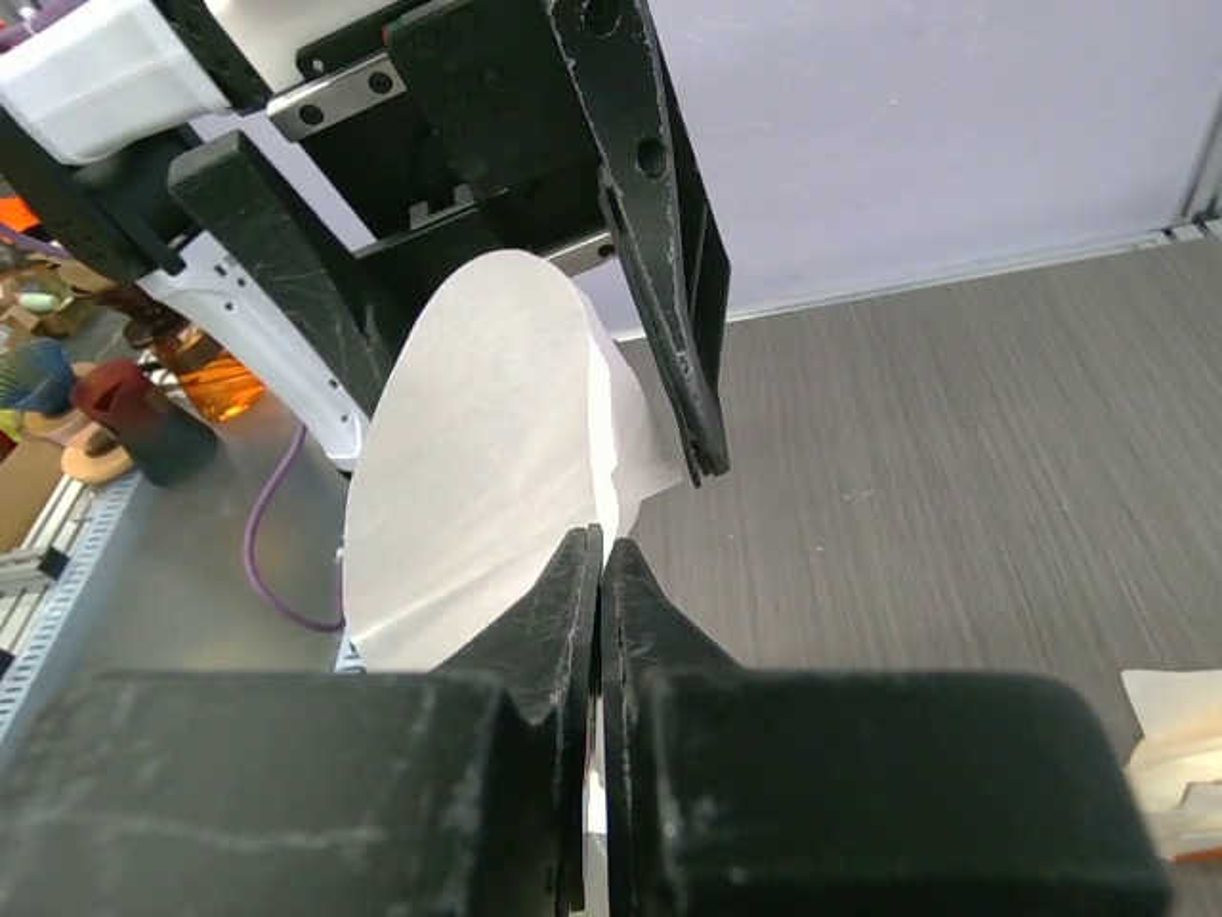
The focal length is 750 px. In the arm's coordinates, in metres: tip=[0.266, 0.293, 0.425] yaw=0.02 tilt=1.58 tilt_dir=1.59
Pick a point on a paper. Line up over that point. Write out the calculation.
Paper: pixel (1173, 768)
Spot straight below the gripper: (753, 911)
Error right in the image ≈ 0.231 m
Error up in the image ≈ 0.047 m
Image right, in the arm's axes = (cos(yaw), sin(yaw)) = (cos(0.02), sin(0.02)) = (1.000, 0.020)
Image up, in the arm's axes = (-sin(yaw), cos(yaw)) = (-0.020, 1.000)
Move = error right * image right + error up * image up = 0.231 * (1.000, 0.020) + 0.047 * (-0.020, 1.000) = (0.230, 0.052) m
New position = tip + move = (0.266, 0.293) + (0.230, 0.052) = (0.496, 0.345) m
Distance to move = sqrt(0.230^2 + 0.052^2) = 0.236 m
Lined up before the move (within 0.02 m)? 0.236 >= 0.02, so no
